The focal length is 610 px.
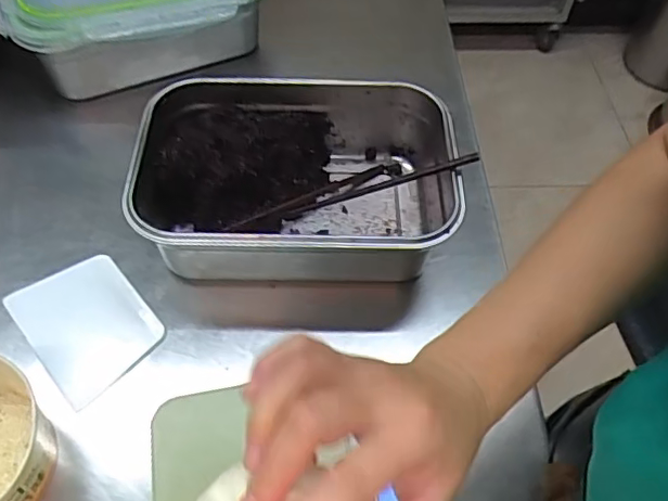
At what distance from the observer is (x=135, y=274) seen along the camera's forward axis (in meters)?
0.567

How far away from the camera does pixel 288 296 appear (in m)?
0.575

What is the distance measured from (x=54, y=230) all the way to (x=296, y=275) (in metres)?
0.248

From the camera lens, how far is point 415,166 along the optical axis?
65.4 cm

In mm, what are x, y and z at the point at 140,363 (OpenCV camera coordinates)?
(-165, 96, 519)

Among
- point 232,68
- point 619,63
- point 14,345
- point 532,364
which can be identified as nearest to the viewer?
point 532,364

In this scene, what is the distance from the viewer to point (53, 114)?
708mm

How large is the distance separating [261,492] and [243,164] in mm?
373

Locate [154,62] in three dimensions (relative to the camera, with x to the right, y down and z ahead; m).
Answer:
(-0.212, -0.222, 0.720)

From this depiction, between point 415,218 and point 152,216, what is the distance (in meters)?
0.259

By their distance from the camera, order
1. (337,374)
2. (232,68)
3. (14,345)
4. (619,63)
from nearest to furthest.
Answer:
(337,374) → (14,345) → (232,68) → (619,63)

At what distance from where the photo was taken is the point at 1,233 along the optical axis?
59.1 centimetres

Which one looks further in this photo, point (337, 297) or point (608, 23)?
point (608, 23)

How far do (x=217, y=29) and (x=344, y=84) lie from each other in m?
0.201

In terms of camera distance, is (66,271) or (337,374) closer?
(337,374)

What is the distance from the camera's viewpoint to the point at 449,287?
0.576 m

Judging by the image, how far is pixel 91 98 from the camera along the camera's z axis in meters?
0.727

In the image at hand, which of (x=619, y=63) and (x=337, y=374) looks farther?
(x=619, y=63)

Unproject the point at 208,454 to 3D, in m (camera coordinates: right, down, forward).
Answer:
(-0.091, 0.148, 0.442)

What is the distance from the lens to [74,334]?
53.4cm

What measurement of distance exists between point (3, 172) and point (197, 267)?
0.264 meters

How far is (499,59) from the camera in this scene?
7.262 ft

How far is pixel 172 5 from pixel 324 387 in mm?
519
